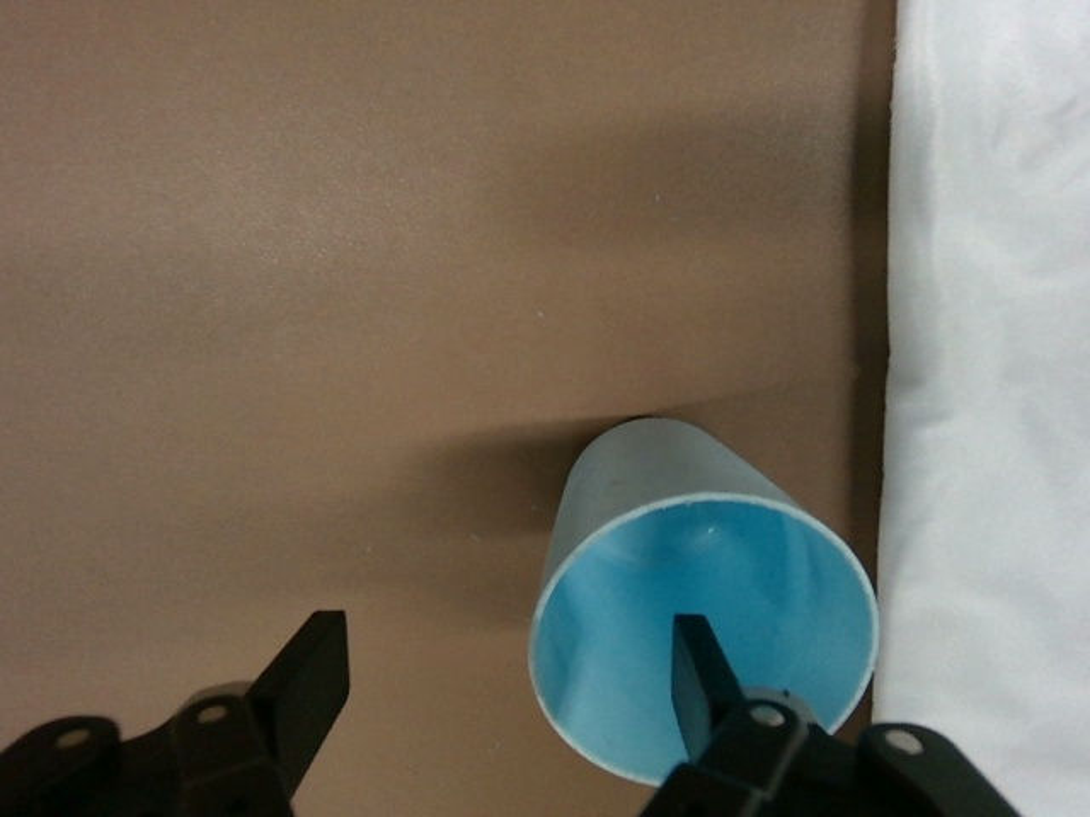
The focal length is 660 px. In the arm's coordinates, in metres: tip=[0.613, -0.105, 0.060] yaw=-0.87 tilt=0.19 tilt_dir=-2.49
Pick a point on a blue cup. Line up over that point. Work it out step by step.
Blue cup: pixel (671, 526)
Going straight down, the gripper lands at: (521, 544)
Offset right in the image ≈ 0.051 m
Offset up in the image ≈ 0.006 m
Image right, in the arm's axes = (cos(yaw), sin(yaw)) = (cos(-0.87), sin(-0.87)) = (0.645, -0.764)
Image up, in the arm's axes = (-sin(yaw), cos(yaw)) = (0.764, 0.645)
Move = offset right × image right + offset up × image up = 0.051 × (0.645, -0.764) + 0.006 × (0.764, 0.645) = (0.037, -0.035) m
New position = tip + move = (0.613, -0.105) + (0.037, -0.035) = (0.650, -0.140) m
Length of the move = √(0.037² + (-0.035)²) = 0.051 m
Lined up to begin with (within 0.02 m)? 0.051 ≥ 0.02, so no
